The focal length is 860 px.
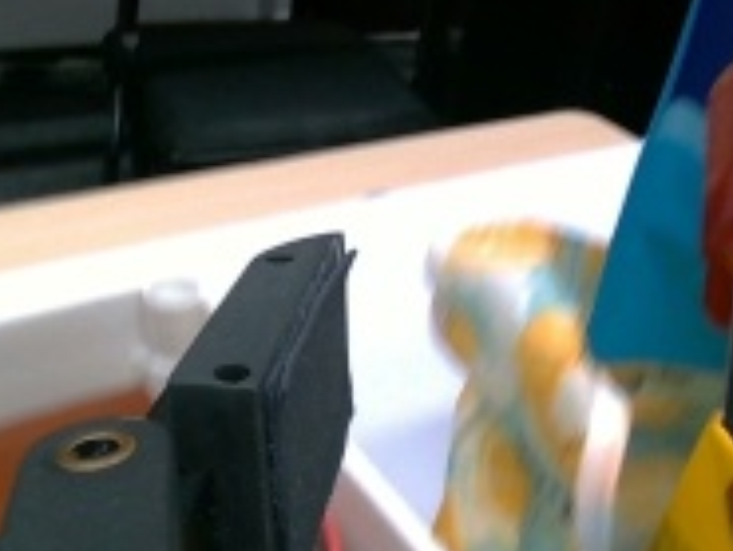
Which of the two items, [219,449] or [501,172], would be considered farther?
[501,172]

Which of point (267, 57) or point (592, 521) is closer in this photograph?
point (592, 521)

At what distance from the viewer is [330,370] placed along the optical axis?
0.315 feet

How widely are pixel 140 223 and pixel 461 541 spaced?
0.305 m

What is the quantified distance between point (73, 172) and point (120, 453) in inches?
71.31

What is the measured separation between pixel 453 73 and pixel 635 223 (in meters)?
1.050

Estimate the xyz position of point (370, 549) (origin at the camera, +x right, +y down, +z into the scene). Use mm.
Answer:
(1, 68, 214)

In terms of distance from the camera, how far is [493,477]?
0.224m

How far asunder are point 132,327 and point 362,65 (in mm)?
1032

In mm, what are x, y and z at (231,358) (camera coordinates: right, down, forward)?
(-12, 8, 80)

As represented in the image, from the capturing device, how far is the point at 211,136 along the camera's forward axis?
1055 millimetres

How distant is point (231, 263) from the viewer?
0.433 metres

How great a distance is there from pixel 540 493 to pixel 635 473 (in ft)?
0.089

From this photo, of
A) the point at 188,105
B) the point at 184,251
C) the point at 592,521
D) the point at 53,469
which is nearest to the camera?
the point at 53,469

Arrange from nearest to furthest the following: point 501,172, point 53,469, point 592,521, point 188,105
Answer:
point 53,469 < point 592,521 < point 501,172 < point 188,105

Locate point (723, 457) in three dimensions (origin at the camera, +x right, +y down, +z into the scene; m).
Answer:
(0.086, 0.044, 0.196)

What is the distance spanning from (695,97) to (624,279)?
0.047 metres

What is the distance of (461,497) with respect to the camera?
22.8 cm

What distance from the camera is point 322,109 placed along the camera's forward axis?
3.703ft

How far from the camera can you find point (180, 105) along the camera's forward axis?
1.090m

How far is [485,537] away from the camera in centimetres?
21.9

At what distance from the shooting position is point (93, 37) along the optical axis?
66.20 inches

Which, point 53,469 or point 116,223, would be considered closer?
point 53,469
